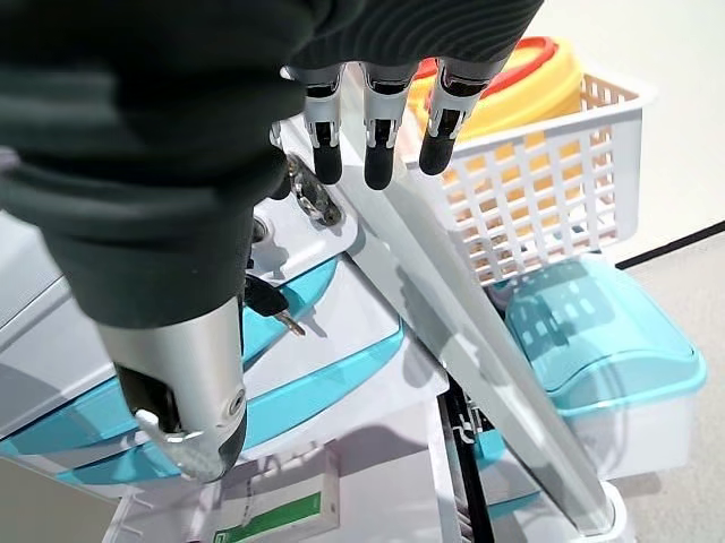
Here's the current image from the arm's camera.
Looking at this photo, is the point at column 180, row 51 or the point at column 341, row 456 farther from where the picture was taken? The point at column 341, row 456 is the farther one.
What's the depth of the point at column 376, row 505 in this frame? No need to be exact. Maybe 38 centimeters.
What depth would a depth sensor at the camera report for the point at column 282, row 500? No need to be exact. The point at column 282, row 500 sits about 43 centimeters away.
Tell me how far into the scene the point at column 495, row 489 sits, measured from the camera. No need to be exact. Approximately 44 centimeters.
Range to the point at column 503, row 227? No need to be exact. Estimated at 29 centimeters.
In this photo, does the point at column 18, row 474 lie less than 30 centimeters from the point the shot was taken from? no
